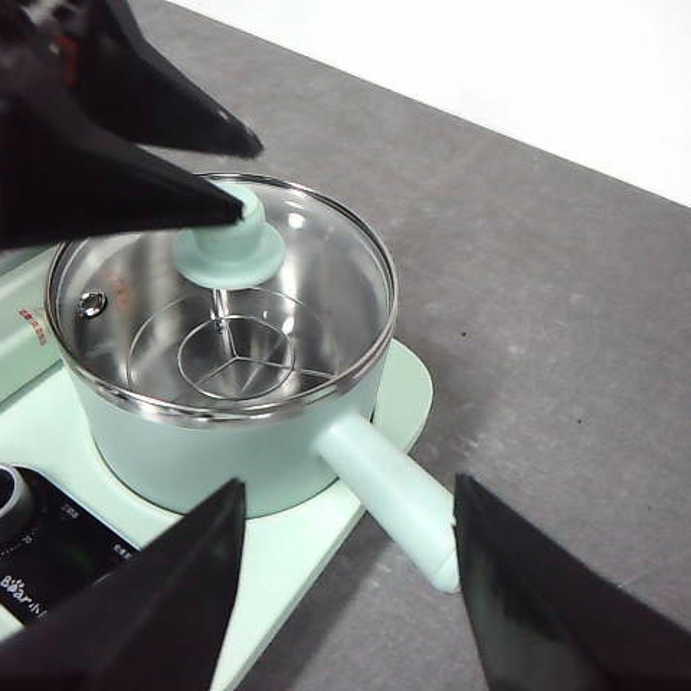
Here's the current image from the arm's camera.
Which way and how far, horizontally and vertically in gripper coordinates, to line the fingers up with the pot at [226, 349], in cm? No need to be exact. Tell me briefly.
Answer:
Shift 7 cm left and 6 cm down.
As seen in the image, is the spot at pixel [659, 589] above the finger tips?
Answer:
No.
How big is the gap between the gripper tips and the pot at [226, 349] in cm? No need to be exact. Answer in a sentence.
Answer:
The gap between the jaw tips and the pot is about 23 cm.
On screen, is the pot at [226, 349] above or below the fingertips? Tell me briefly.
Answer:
The pot at [226, 349] appears above the fingertips in the 2D image.
